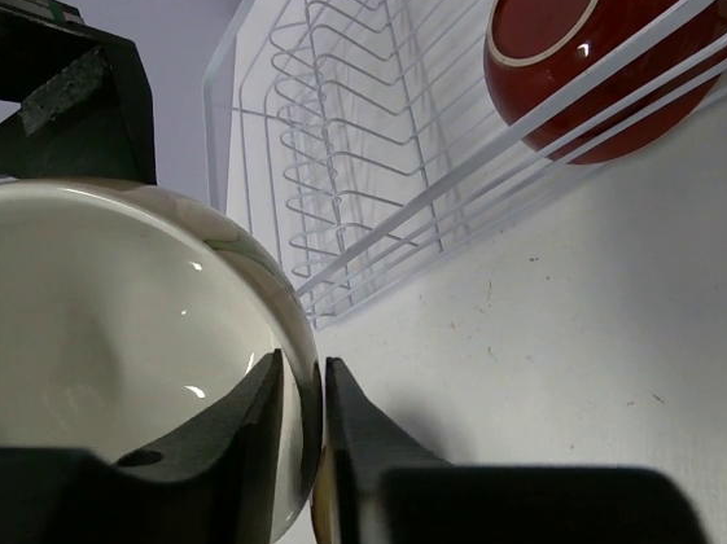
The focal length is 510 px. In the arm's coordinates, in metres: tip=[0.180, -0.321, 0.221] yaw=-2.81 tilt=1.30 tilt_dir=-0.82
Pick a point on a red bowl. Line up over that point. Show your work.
Red bowl: at (547, 38)
Where the gripper would land: (644, 387)
Error right in the image ≈ 0.017 m, ignoring height (the point only appears left of the landing spot because of the viewpoint)
Error up in the image ≈ 0.154 m
Image right, in the arm's axes = (cos(yaw), sin(yaw)) = (cos(-2.81), sin(-2.81)) = (-0.946, -0.326)
Image up, in the arm's axes = (-sin(yaw), cos(yaw)) = (0.326, -0.946)
Move = error right × image right + error up × image up = 0.017 × (-0.946, -0.326) + 0.154 × (0.326, -0.946) = (0.034, -0.151) m
New position = tip + move = (0.180, -0.321) + (0.034, -0.151) = (0.214, -0.472) m
Distance to move = √(0.034² + (-0.151)²) = 0.155 m
Already lined up (within 0.02 m)? 0.155 ≥ 0.02, so no
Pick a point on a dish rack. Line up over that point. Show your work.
Dish rack: at (376, 159)
Where the gripper would land: (644, 387)
Error right in the image ≈ -0.208 m
Error up in the image ≈ 0.212 m
Image right, in the arm's axes = (cos(yaw), sin(yaw)) = (cos(-2.81), sin(-2.81)) = (-0.946, -0.326)
Image up, in the arm's axes = (-sin(yaw), cos(yaw)) = (0.326, -0.946)
Move = error right × image right + error up × image up = -0.208 × (-0.946, -0.326) + 0.212 × (0.326, -0.946) = (0.266, -0.133) m
New position = tip + move = (0.180, -0.321) + (0.266, -0.133) = (0.446, -0.454) m
Distance to move = √(0.266² + (-0.133)²) = 0.297 m
Already lined up (within 0.02 m)? 0.297 ≥ 0.02, so no
